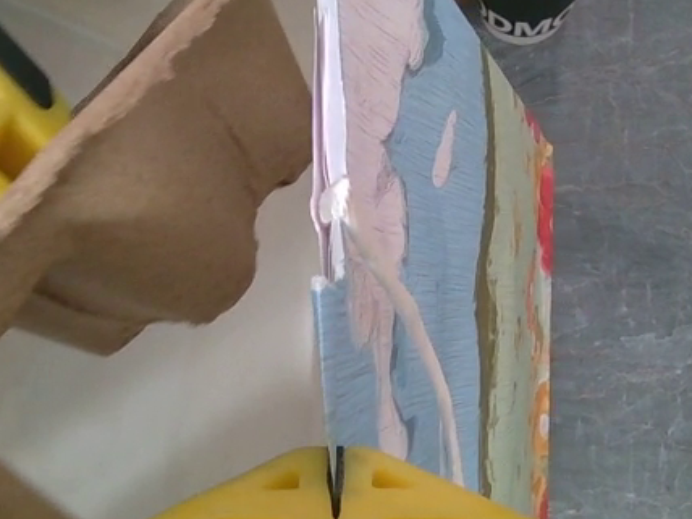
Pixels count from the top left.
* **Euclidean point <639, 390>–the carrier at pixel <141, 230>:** 356 millimetres.
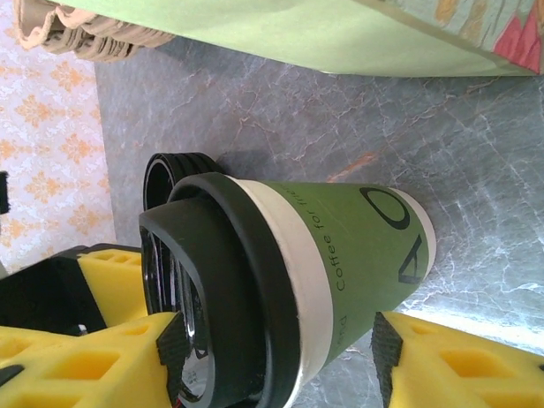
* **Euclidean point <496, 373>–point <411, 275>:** 90 millimetres.
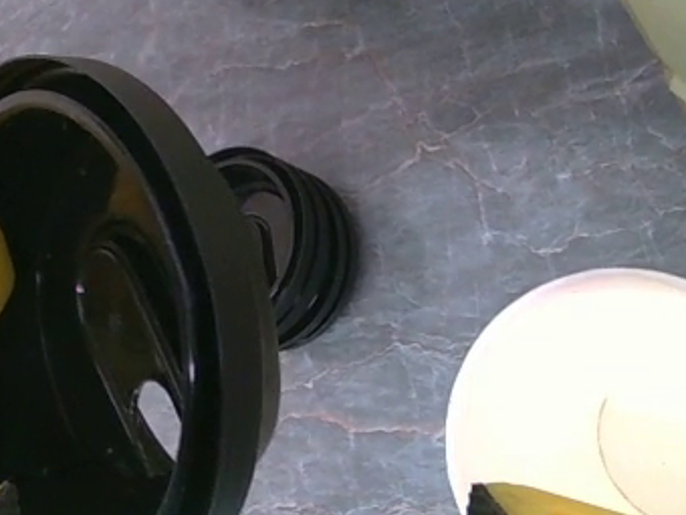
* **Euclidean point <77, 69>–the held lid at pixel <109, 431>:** 74 millimetres.
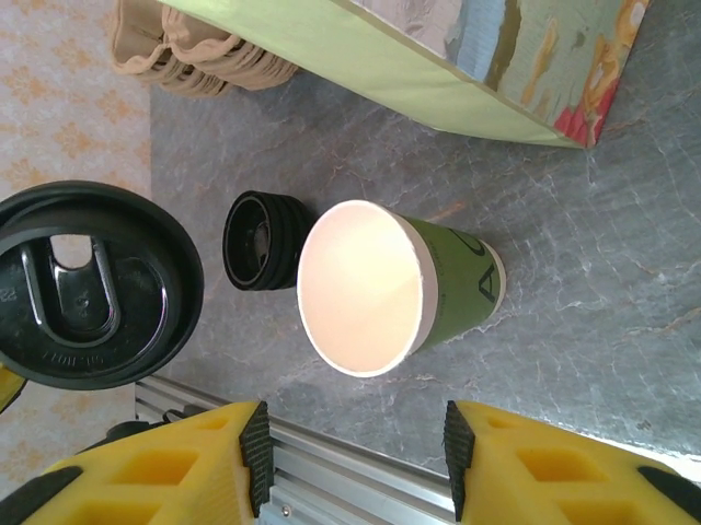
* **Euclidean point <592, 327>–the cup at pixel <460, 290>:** 84 millimetres.
